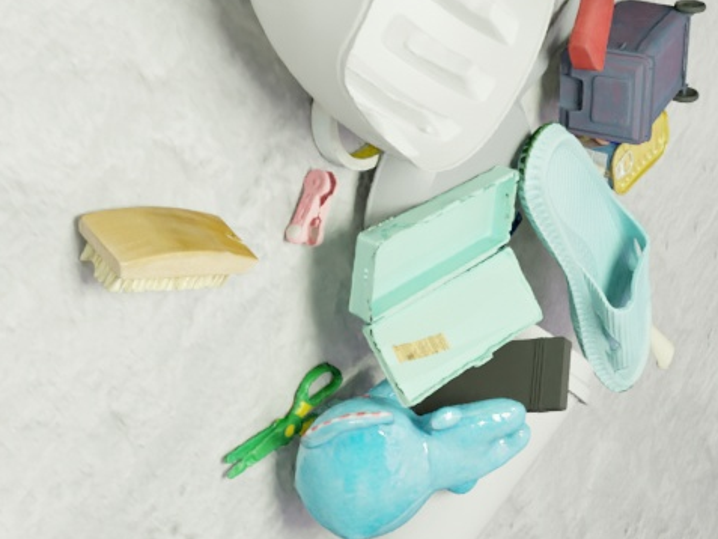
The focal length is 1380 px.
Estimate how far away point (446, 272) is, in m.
1.014
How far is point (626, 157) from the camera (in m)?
1.273
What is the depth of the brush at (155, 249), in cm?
86.5
